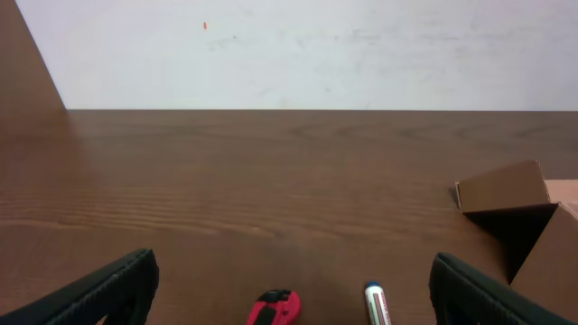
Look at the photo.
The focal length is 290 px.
Q: Find the distance between the spot at pixel x=365, y=168 and the camera. Tell me briefly.
A: I'd estimate 42.9 cm.
Q: Tell me how far into the scene the spot at pixel x=2, y=278 sits, measured from the camera. Tell me briefly.
A: Looks like 28.5 cm.
Q: Depth difference? the spot at pixel x=436, y=248 vs. the spot at pixel x=349, y=305. Tell me briefly.
A: I'd say 4.9 cm.
Q: Quick one: depth of the spot at pixel x=241, y=285? Tell me briefly.
A: It's about 27.3 cm away.
Q: Depth check: which is nearer the camera, the spot at pixel x=356, y=304 or the spot at pixel x=49, y=67? Tell me briefly.
A: Looks like the spot at pixel x=356, y=304.
